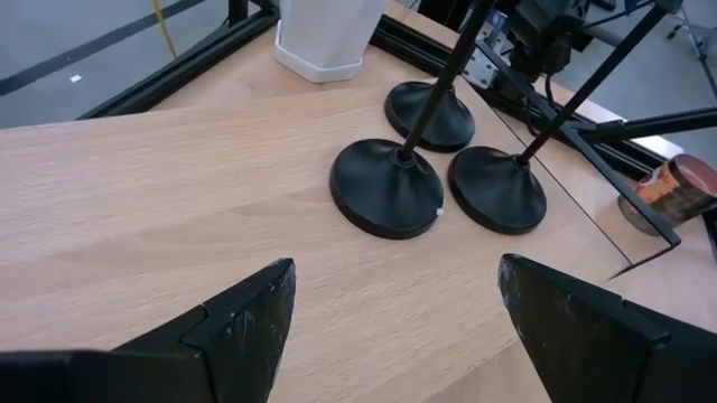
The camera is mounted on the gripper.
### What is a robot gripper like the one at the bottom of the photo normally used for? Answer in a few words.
Grasping and moving objects

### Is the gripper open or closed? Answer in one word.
Open

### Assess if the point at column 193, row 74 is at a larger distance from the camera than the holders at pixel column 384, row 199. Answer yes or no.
Yes

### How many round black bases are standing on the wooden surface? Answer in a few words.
Three round bases

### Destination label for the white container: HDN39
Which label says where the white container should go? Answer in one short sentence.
The white container should go to HDN39.

